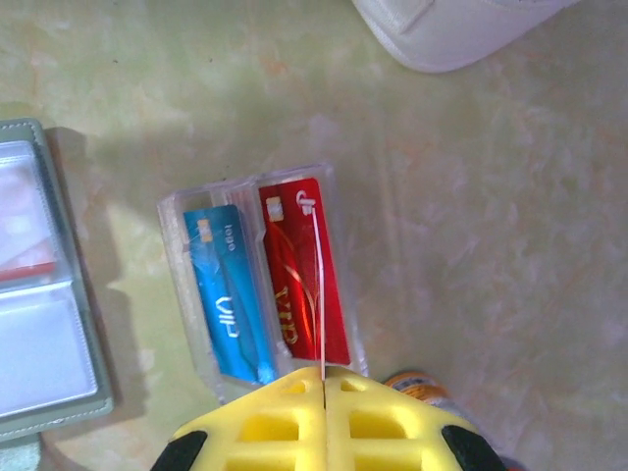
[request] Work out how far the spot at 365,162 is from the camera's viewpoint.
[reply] Around 22.4 cm.
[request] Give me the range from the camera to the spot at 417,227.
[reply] Somewhere near 23.4 cm.
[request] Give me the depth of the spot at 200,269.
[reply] Approximately 19.1 cm.
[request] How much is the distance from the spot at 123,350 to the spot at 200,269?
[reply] Looks like 7.1 cm.
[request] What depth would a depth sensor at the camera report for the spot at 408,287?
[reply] About 23.7 cm.
